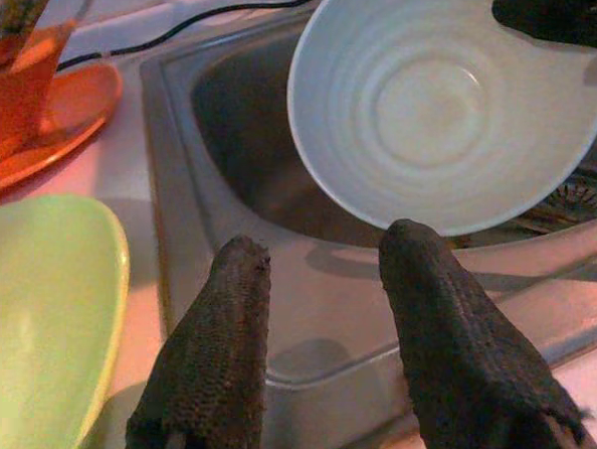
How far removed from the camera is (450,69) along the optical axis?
0.216 m

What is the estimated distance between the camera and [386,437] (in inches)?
4.04

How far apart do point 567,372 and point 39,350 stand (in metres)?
0.177

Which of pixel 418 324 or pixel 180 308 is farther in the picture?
pixel 180 308

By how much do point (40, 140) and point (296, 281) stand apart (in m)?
0.253

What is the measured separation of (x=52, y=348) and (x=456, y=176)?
0.198 m

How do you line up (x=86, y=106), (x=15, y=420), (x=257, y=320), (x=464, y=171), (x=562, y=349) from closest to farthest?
(x=257, y=320), (x=562, y=349), (x=15, y=420), (x=464, y=171), (x=86, y=106)

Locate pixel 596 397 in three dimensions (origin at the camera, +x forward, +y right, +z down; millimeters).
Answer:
(106, 77, 45)

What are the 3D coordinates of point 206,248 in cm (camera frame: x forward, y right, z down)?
(17.7, -4.0, 1.1)

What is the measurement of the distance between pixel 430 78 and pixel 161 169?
161mm

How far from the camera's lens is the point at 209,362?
0.061 m

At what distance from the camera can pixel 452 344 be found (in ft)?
0.210

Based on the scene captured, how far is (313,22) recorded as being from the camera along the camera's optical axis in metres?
0.210

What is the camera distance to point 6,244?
191 mm

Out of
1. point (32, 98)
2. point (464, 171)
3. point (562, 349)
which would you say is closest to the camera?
point (562, 349)

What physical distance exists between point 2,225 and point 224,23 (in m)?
0.360

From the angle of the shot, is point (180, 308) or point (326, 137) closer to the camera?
point (180, 308)

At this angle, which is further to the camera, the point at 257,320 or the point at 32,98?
the point at 32,98

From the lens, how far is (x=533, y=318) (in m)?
0.119

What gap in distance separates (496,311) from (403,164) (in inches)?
6.52

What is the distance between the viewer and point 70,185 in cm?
25.6

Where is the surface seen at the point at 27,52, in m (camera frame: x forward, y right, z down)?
(0.234, -0.157, -0.100)

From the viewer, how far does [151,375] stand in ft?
0.210
